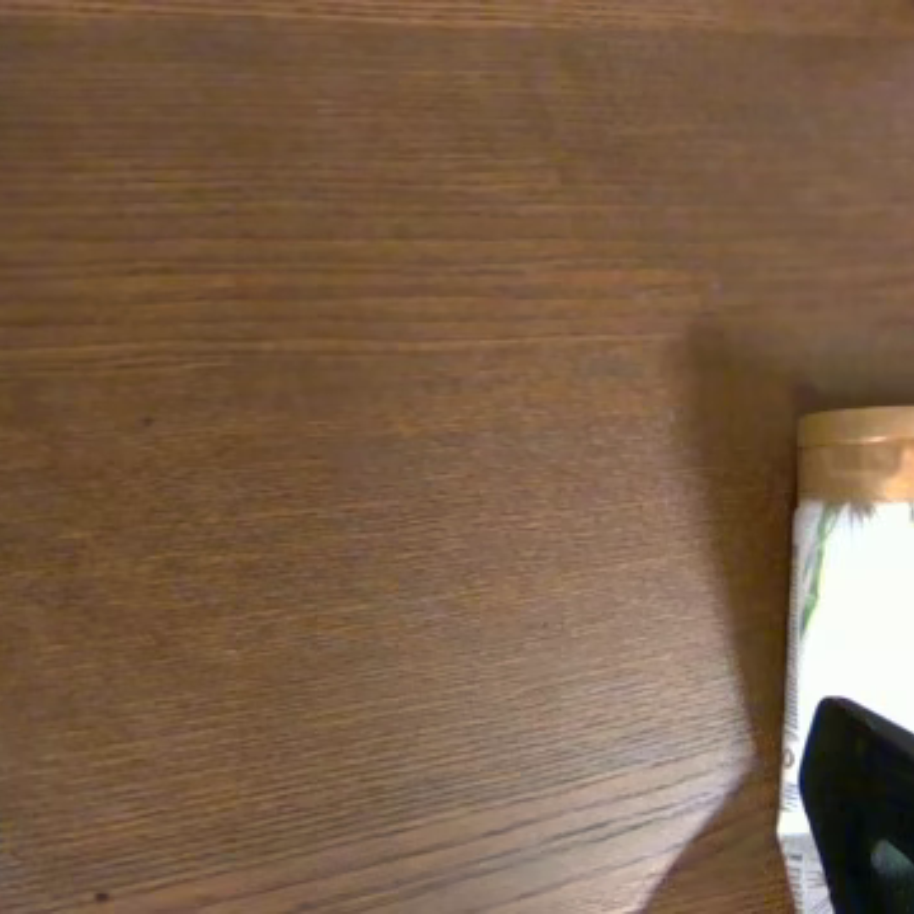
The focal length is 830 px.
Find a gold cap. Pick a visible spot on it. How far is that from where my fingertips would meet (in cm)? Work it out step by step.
Where the fingertips would meet: at (392, 751), depth ≈ 9.5 cm
Gold cap: at (887, 453), depth ≈ 23.9 cm
Ahead = object depth − fingertip depth = 23.9 − 9.5 = 14.4 cm
Right of the fingertips ≈ 14.3 cm
Down from the fingertips ≈ -3.6 cm
Straight-line distance = √(ahead² + right² + down²) = √(14.4² + 14.3² + (-3.6)²) = 20.6 cm
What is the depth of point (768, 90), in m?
0.29
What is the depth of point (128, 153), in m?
0.24
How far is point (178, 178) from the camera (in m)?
0.24
